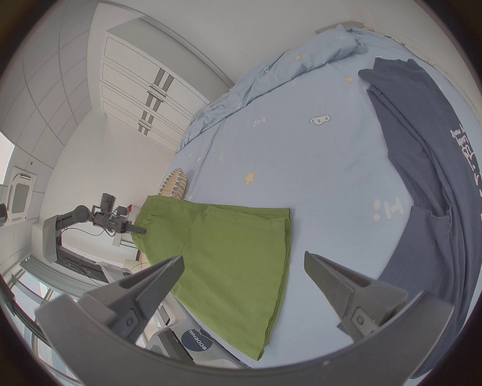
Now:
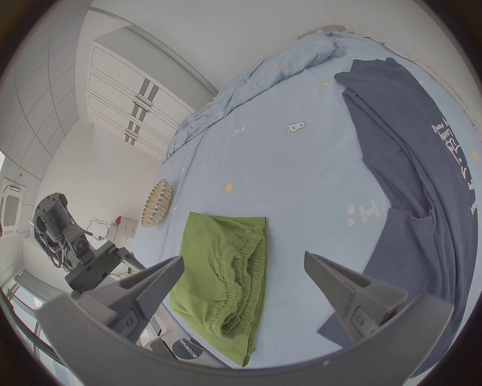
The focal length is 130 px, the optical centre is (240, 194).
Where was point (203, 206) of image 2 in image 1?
[222, 195]
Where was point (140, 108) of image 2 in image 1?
[154, 98]
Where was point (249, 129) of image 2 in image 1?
[271, 120]
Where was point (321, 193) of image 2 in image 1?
[348, 187]
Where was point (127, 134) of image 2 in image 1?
[140, 124]
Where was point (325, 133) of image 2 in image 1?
[351, 128]
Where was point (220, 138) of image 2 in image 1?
[238, 128]
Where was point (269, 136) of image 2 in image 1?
[293, 127]
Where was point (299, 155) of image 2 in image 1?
[325, 148]
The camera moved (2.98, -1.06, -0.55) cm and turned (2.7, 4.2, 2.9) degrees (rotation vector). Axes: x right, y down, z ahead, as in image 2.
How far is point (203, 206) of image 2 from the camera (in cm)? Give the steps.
In image 1: (222, 195)
Lens distortion: small
Corrected for the turn = (222, 195) rotated by (-2.7, -4.2, -2.9) degrees = (212, 202)
Disparity in x = 212 - 203 = 9 px, too small to triangulate
Depth ≈ 40.4 cm
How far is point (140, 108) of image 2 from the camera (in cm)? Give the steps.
In image 1: (154, 98)
Lens distortion: too large to triangulate
Depth ≈ 116.2 cm
